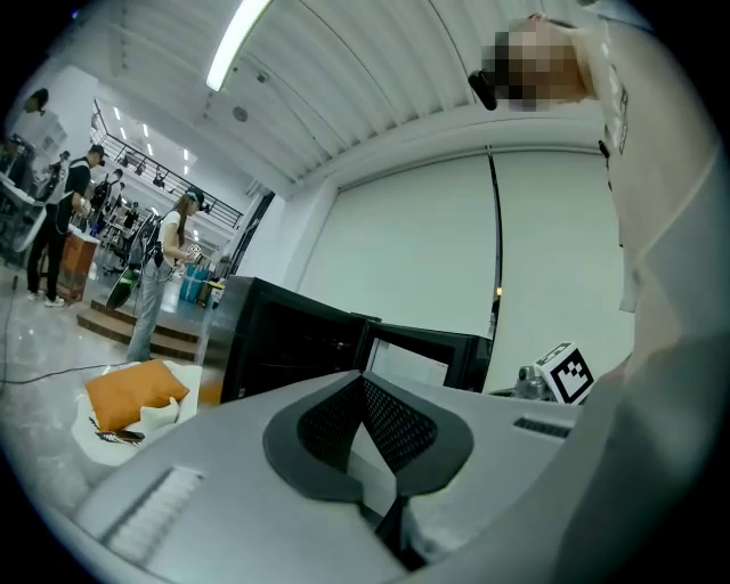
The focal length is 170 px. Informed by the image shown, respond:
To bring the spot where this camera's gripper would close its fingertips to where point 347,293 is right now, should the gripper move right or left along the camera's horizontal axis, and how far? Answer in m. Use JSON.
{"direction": "left", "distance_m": 0.128}

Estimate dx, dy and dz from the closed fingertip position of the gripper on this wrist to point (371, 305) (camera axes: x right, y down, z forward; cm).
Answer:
(5.2, 6.7, 107.3)

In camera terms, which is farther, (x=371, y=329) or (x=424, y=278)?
(x=424, y=278)

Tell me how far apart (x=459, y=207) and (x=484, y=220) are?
0.213 meters

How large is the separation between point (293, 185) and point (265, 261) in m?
1.468

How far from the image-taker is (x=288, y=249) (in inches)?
72.26

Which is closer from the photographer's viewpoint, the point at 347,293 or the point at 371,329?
the point at 371,329

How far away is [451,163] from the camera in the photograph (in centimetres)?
119.6

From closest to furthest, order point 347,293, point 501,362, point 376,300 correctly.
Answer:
point 501,362, point 376,300, point 347,293

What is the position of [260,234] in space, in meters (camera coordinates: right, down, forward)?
(-1.934, -1.014, 2.929)

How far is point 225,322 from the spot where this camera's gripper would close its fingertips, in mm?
380

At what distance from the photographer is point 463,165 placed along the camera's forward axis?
3.645ft

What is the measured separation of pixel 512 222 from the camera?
0.822 meters

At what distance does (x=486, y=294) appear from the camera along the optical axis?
30.64 inches

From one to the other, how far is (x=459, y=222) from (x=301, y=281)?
1.564 metres

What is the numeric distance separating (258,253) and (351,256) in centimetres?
192.6

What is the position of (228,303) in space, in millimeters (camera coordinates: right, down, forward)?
(-315, 39, 347)

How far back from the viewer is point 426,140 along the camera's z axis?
1.185 meters

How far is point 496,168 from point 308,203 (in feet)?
6.556

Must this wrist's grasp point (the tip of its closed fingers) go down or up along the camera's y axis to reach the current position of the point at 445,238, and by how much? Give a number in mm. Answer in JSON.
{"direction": "up", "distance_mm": 366}

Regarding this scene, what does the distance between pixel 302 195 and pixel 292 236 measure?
2.775ft

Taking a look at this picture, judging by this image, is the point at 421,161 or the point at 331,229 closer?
the point at 421,161

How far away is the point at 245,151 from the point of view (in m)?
1.893

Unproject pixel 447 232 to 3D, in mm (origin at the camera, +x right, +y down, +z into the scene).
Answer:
(551, -361, 1025)

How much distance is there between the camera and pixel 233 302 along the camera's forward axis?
0.319m

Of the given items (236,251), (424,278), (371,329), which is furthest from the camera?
(236,251)

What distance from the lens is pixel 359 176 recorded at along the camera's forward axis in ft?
6.000
